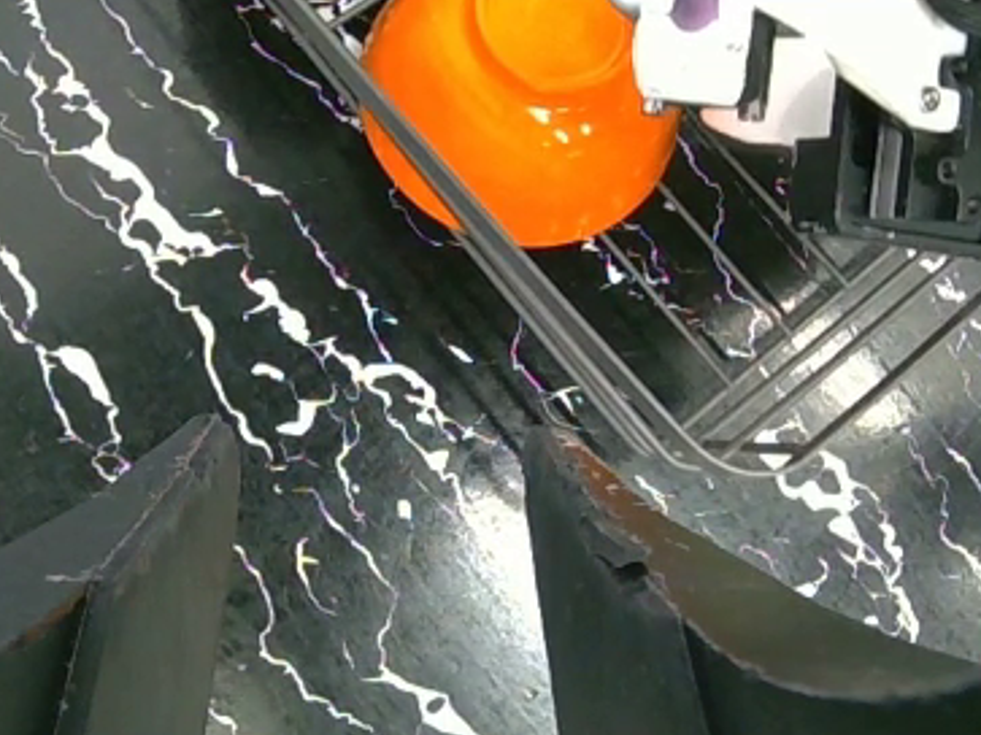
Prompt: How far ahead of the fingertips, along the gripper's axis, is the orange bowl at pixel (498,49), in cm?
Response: Along the gripper's pointing direction, the orange bowl at pixel (498,49) lies ahead of the fingertips by 19.3 cm.

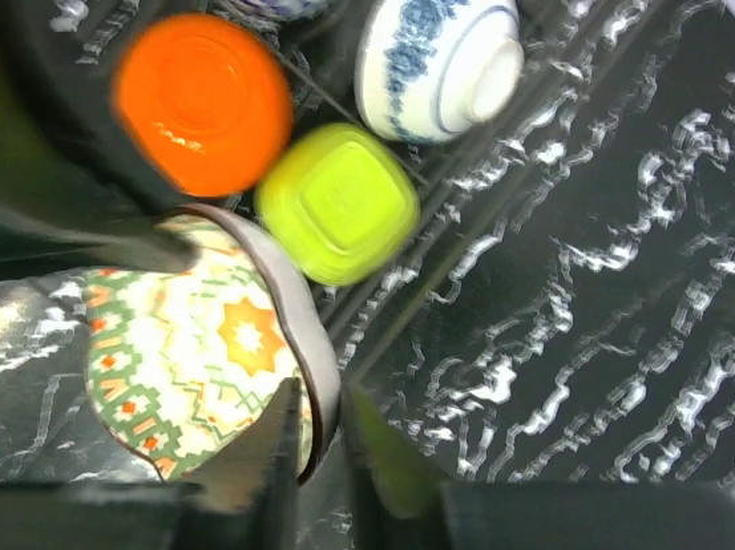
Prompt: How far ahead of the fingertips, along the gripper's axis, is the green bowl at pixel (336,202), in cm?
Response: Along the gripper's pointing direction, the green bowl at pixel (336,202) lies ahead of the fingertips by 19.4 cm.

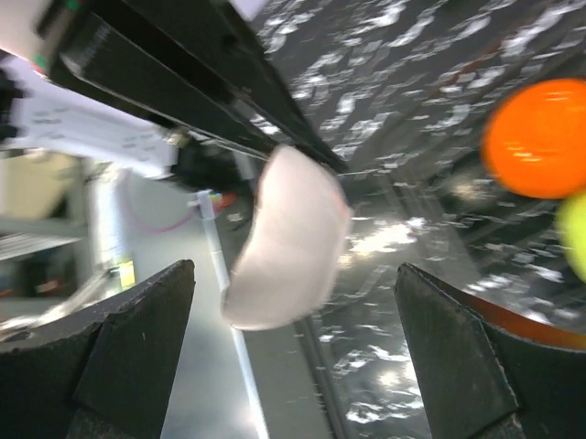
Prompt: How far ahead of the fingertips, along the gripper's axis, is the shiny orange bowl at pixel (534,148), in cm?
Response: Along the gripper's pointing direction, the shiny orange bowl at pixel (534,148) lies ahead of the fingertips by 17.7 cm.

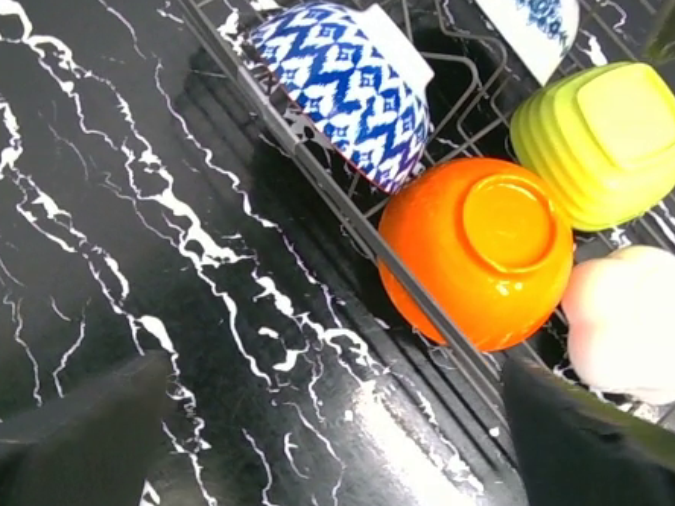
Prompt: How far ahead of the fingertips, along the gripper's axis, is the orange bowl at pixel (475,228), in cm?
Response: Along the gripper's pointing direction, the orange bowl at pixel (475,228) lies ahead of the fingertips by 14.3 cm.

